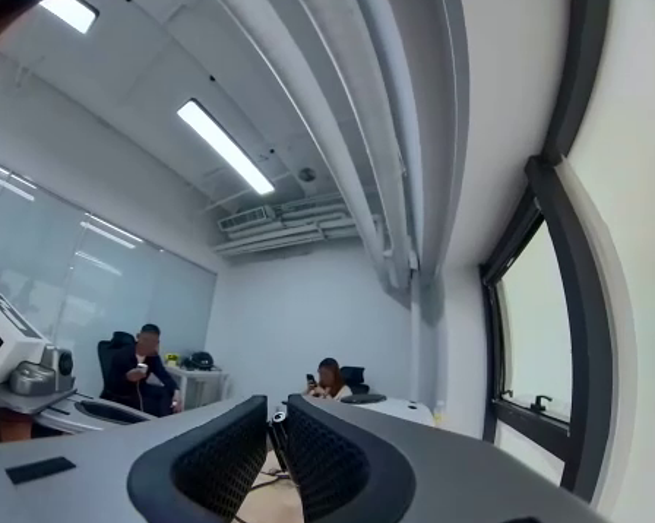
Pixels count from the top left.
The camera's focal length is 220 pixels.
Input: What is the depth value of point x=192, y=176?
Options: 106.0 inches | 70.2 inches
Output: 106.0 inches
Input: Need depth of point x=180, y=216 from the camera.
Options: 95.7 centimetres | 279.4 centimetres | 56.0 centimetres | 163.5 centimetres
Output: 279.4 centimetres
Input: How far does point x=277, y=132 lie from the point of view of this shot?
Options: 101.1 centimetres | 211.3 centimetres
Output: 211.3 centimetres
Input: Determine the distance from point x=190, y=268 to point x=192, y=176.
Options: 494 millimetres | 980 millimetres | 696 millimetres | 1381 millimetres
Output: 1381 millimetres
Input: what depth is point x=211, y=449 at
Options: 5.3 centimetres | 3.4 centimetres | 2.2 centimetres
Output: 5.3 centimetres
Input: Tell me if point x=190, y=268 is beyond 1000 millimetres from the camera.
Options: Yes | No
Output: Yes
